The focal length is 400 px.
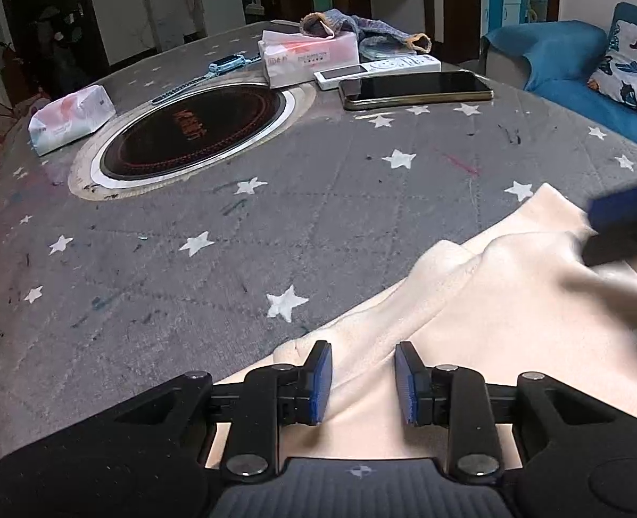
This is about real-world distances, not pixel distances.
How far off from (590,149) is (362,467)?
0.353 metres

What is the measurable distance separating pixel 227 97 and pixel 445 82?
0.277 metres

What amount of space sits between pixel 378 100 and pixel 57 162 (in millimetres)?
429

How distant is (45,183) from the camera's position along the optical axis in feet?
1.335

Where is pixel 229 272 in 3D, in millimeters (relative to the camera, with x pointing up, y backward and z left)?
(-8, -238, 54)

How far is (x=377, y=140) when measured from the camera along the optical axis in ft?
1.080

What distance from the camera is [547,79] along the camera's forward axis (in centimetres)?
109.3

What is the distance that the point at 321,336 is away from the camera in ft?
0.560

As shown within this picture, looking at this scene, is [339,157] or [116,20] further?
[116,20]

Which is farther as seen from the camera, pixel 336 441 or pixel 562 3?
pixel 562 3

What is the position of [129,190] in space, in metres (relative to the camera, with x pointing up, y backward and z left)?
(0.063, -0.342, 0.181)

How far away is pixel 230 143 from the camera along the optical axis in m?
0.377

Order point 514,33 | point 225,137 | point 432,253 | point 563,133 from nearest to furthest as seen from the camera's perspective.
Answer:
1. point 432,253
2. point 563,133
3. point 225,137
4. point 514,33

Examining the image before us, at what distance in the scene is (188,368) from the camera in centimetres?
19.1

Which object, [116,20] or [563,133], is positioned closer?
[563,133]

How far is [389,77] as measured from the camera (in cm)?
42.1

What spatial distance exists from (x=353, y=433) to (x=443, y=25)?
9.081 feet

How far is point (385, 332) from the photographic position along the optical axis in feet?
0.536

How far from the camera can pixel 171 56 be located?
0.775m

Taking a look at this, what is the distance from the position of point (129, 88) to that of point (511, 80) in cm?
116.3

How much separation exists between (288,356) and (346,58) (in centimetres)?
41.0

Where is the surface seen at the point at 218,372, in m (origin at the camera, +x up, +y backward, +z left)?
(-0.056, -0.187, 0.050)

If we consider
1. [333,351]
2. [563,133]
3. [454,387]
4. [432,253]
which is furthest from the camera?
[563,133]
